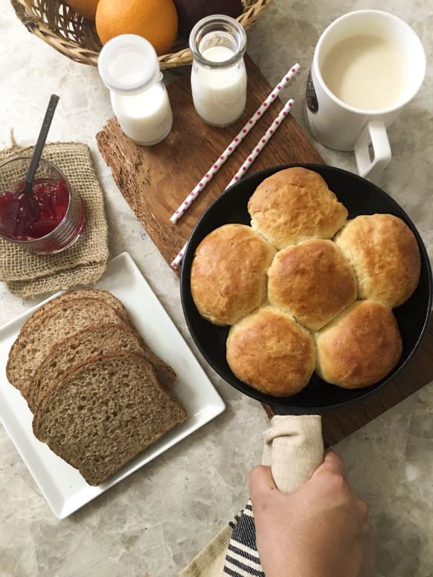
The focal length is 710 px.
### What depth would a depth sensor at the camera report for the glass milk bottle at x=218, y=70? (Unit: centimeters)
~57.4 cm

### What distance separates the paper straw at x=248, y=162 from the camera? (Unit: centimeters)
~64.6 cm

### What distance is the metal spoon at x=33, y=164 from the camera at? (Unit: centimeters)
~62.8 cm

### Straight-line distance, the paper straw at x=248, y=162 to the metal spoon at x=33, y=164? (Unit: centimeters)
~19.2 cm

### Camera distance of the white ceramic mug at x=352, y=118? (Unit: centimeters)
~58.7 cm

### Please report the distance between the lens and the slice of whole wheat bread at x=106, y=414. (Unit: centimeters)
~64.7 cm

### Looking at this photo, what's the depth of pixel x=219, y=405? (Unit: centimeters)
~65.2 cm

